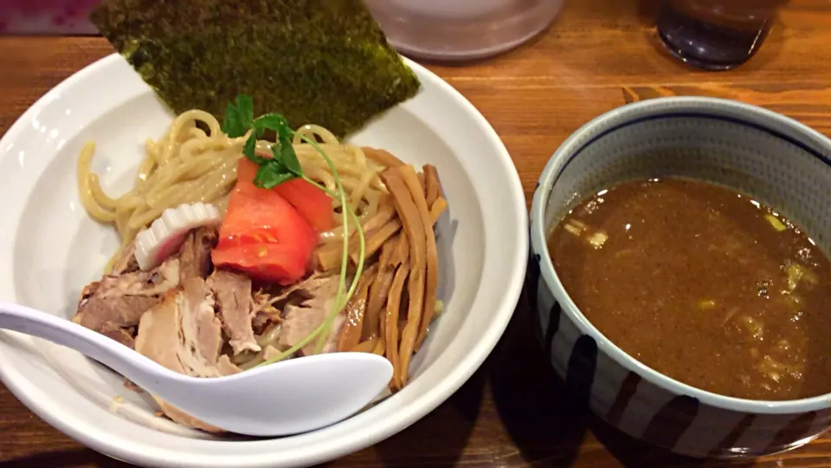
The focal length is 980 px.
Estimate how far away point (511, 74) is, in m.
0.51
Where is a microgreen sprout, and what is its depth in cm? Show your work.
Location: (286, 172)
Edges: (250, 97), (341, 310)
Span in the image = √((341 − 250)² + (310 − 97)²) = 232 px
Real span ≈ 9.4 cm
Depth = focal length × real span ÷ span in the image = 980 × 9.4 ÷ 232 = 39.7 cm
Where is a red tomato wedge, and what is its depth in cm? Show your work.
Location: (264, 237)
Edges: (228, 206), (305, 270)
Span in the image = √((305 − 228)² + (270 − 206)²) = 100 px
Real span ≈ 4.0 cm
Depth = focal length × real span ÷ span in the image = 980 × 4.0 ÷ 100 = 39.2 cm
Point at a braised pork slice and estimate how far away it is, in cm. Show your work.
Location: (184, 340)
Edges: (184, 282), (193, 426)
Span in the image = √((193 − 184)² + (426 − 282)²) = 144 px
Real span ≈ 5.5 cm
Depth = focal length × real span ÷ span in the image = 980 × 5.5 ÷ 144 = 37.4 cm
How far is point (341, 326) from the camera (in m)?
0.39
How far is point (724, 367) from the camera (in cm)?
34.1
